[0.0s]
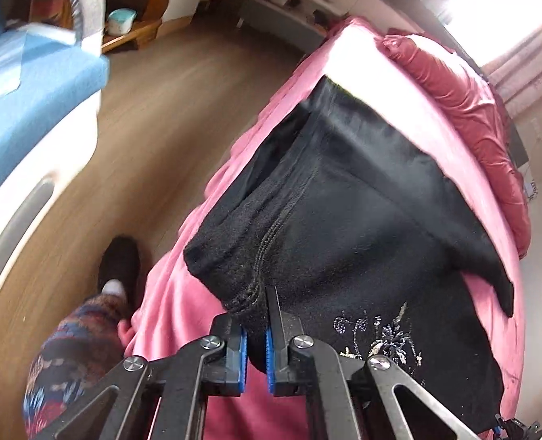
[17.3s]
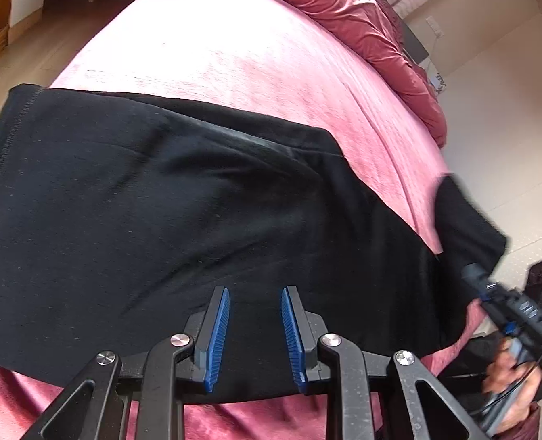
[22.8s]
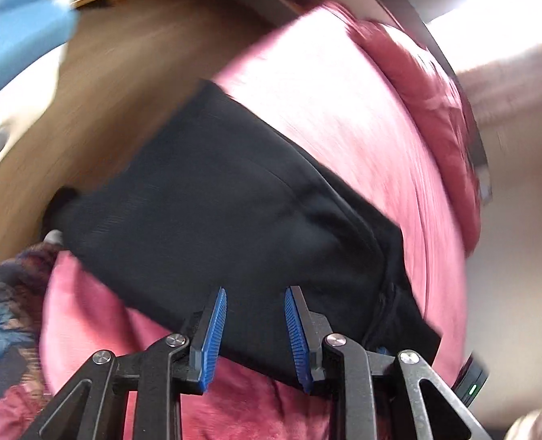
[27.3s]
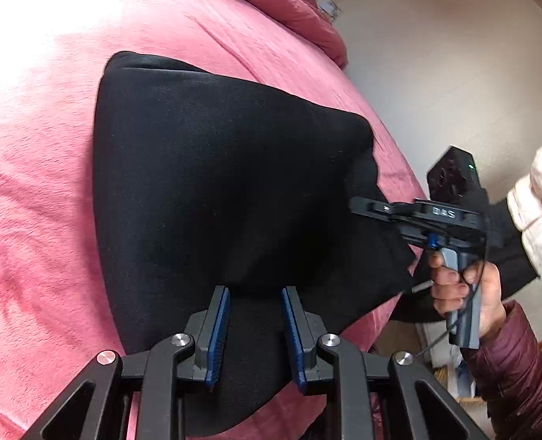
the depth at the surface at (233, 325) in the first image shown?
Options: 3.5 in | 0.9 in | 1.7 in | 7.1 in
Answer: 3.5 in
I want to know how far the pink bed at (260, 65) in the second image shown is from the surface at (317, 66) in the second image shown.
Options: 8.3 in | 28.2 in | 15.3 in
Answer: 8.3 in
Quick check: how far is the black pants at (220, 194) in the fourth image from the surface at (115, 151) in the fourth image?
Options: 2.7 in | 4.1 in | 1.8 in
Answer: 2.7 in
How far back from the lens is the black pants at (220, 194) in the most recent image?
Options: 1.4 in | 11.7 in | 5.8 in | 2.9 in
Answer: 5.8 in
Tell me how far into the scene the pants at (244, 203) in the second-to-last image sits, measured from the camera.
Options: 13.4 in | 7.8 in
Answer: 7.8 in
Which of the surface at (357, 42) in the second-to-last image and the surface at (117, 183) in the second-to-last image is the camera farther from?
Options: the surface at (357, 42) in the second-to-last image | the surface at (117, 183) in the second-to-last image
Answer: the surface at (357, 42) in the second-to-last image
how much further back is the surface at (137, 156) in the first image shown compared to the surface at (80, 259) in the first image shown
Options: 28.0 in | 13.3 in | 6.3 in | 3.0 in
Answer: 6.3 in
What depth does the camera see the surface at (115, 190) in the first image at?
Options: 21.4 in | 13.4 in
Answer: 21.4 in
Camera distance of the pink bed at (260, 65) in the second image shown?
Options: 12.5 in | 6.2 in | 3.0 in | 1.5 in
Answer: 12.5 in
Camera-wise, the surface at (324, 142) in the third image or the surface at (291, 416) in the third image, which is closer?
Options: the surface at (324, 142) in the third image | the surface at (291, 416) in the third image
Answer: the surface at (291, 416) in the third image
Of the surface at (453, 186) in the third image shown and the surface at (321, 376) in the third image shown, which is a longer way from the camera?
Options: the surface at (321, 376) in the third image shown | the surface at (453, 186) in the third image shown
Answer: the surface at (453, 186) in the third image shown
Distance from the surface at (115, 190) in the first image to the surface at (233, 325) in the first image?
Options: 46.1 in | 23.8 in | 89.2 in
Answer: 23.8 in
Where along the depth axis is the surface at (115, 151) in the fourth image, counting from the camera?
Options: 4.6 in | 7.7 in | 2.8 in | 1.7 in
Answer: 4.6 in
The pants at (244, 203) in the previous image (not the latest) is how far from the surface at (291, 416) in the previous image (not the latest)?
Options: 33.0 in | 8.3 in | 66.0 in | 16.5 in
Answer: 8.3 in
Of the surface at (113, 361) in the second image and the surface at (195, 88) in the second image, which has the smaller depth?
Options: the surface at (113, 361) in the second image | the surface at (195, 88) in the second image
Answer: the surface at (113, 361) in the second image
